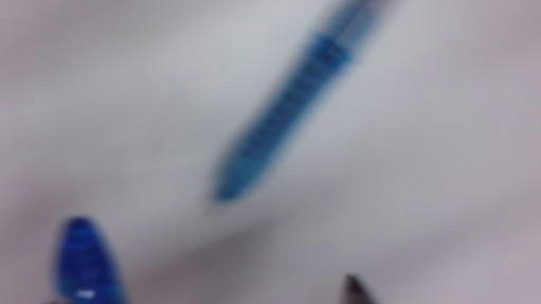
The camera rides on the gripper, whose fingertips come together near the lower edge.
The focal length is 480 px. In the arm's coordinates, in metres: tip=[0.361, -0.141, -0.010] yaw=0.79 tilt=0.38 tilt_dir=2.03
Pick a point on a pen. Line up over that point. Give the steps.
Pen: at (307, 88)
Spot straight below the gripper: (212, 226)
Gap right in the picture ≈ 0.024 m
Gap up in the picture ≈ 0.037 m
Picture right, in the arm's axes = (cos(yaw), sin(yaw)) = (cos(0.79), sin(0.79)) = (0.704, 0.710)
Picture up, in the arm's axes = (-sin(yaw), cos(yaw)) = (-0.710, 0.704)
Move = gap right · picture right + gap up · picture up = 0.024 · (0.704, 0.710) + 0.037 · (-0.710, 0.704) = (-0.009, 0.043) m
New position = tip + move = (0.361, -0.141) + (-0.009, 0.043) = (0.352, -0.098) m
Distance to move = √((-0.009)² + 0.043²) = 0.044 m
Lined up before the move (within 0.02 m)? 0.044 ≥ 0.02, so no
